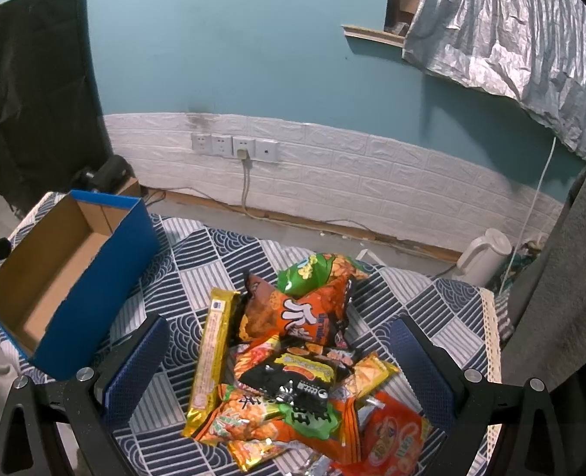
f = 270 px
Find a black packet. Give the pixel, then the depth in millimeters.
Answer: (292, 375), 235 millimeters
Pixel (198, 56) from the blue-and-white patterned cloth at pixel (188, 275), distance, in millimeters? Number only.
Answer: 712
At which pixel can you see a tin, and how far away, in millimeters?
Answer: Not in this picture.
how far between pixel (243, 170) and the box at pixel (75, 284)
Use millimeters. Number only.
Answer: 773
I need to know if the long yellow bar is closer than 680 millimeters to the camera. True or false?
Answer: True.
